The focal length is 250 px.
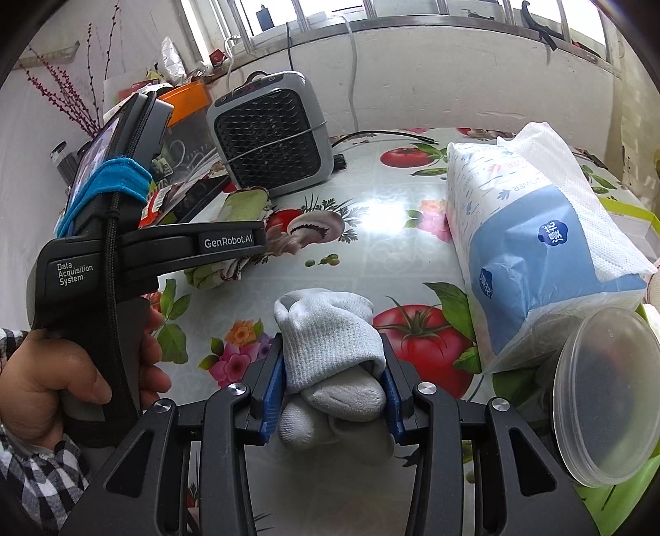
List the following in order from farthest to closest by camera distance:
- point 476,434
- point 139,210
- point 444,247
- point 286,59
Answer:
1. point 286,59
2. point 444,247
3. point 139,210
4. point 476,434

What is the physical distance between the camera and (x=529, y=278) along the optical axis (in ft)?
0.226

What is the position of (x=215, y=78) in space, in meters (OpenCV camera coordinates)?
(-0.274, -0.484, 0.432)

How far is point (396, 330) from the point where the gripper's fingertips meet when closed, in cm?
3.8

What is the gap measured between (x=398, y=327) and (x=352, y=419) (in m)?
0.068

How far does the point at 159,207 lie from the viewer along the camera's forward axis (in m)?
0.354

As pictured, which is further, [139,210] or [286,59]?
[286,59]

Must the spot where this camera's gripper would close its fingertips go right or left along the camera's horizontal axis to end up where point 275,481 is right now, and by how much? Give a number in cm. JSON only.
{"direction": "left", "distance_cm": 2.7}

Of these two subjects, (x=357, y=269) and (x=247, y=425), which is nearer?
(x=247, y=425)

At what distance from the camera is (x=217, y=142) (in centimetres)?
22.0

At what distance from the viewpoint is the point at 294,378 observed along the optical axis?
0.295 feet

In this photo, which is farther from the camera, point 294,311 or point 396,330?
point 396,330

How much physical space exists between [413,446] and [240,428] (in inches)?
3.10

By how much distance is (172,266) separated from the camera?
0.087m

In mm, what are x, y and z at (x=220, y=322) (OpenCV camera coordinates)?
(-79, 33, 172)

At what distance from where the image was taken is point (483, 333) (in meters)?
0.103

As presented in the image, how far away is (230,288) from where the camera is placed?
0.192 meters

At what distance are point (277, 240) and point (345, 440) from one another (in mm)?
173

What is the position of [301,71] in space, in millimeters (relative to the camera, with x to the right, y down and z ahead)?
(-56, -428, 398)

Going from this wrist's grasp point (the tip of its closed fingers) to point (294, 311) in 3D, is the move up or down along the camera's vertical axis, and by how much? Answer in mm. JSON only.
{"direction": "up", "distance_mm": 22}

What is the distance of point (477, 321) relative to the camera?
0.376ft

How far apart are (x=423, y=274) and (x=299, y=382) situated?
107 mm

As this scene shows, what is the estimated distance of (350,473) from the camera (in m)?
0.091

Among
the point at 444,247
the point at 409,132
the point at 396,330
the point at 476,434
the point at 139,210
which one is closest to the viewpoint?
the point at 476,434

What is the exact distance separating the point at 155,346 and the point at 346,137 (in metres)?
0.377

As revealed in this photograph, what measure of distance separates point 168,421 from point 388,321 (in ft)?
0.393

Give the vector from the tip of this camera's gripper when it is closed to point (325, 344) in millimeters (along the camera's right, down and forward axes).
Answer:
(-2, -11, -36)
